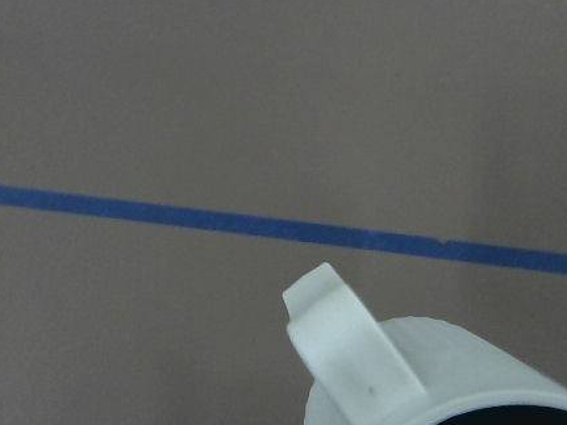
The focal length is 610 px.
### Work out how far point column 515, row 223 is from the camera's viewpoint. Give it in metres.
0.295 m

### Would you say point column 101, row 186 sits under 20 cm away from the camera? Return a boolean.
false

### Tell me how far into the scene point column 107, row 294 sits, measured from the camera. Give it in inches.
12.1 in

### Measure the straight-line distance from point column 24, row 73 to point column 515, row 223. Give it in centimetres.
25.3 cm

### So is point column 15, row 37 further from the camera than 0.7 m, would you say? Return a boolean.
false

